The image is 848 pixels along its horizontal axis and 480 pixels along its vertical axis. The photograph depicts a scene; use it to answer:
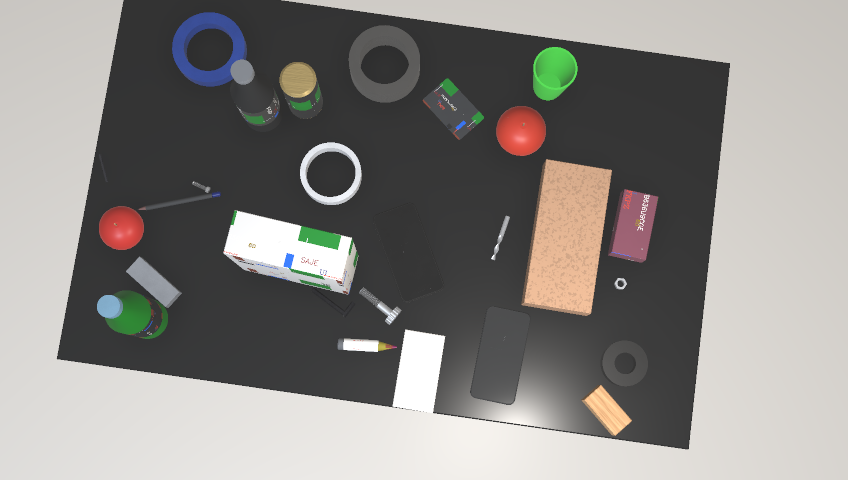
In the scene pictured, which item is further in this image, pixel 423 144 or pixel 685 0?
pixel 685 0

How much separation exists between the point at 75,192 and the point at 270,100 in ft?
3.037

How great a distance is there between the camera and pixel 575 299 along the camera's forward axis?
169.8cm

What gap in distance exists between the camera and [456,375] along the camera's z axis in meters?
1.727

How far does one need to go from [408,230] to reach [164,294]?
1.238ft

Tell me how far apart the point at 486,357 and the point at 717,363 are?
0.841 metres

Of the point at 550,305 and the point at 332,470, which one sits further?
the point at 332,470

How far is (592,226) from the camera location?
1.713 m

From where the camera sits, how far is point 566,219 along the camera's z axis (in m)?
1.714

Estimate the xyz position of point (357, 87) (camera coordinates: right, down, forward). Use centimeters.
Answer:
(-10.2, -23.5, 177.2)

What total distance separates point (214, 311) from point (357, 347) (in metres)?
0.224

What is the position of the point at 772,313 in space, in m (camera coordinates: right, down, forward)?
(0.726, 0.153, 2.400)

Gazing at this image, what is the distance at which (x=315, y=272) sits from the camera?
5.073 feet

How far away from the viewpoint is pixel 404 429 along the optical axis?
235.7 cm

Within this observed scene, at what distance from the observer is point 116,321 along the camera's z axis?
1.557m

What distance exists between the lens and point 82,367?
236.7cm

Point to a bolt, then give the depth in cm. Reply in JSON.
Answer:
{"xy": [381, 306], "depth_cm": 172.0}
